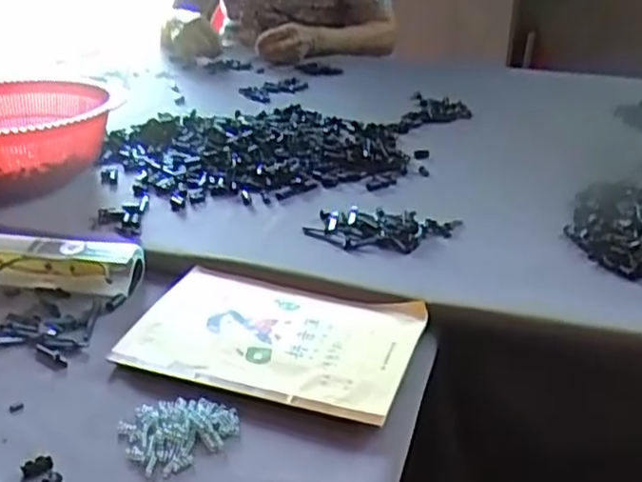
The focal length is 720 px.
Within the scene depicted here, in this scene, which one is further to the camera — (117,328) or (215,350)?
(117,328)

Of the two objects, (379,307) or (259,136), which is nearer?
(379,307)

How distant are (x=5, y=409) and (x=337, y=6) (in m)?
1.569

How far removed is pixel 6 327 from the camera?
577 millimetres

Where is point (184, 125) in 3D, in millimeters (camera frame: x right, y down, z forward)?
(-186, -158, 983)

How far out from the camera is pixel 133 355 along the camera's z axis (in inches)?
20.70

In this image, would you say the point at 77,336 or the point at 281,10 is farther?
the point at 281,10

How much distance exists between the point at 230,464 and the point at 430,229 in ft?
1.096

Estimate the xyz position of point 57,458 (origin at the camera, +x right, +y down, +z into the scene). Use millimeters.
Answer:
(-164, 136, 443)

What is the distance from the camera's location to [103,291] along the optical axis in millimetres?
623

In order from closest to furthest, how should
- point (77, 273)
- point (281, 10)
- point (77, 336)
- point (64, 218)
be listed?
point (77, 336)
point (77, 273)
point (64, 218)
point (281, 10)

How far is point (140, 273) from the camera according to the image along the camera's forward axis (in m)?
0.647

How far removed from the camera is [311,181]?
0.826 m

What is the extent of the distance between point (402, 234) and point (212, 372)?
25.2 cm

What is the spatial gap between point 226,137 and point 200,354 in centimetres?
43.9

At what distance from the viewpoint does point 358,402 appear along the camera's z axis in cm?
48.5

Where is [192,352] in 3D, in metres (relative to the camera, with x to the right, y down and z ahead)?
(-0.095, 0.083, 0.532)

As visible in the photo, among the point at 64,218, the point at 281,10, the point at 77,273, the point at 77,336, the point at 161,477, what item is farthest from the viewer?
the point at 281,10

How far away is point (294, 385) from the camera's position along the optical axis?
19.63 inches

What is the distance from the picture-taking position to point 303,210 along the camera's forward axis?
0.758 meters

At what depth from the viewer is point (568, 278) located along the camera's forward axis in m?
0.648

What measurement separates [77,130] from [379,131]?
39.1cm

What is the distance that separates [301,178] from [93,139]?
0.792 feet
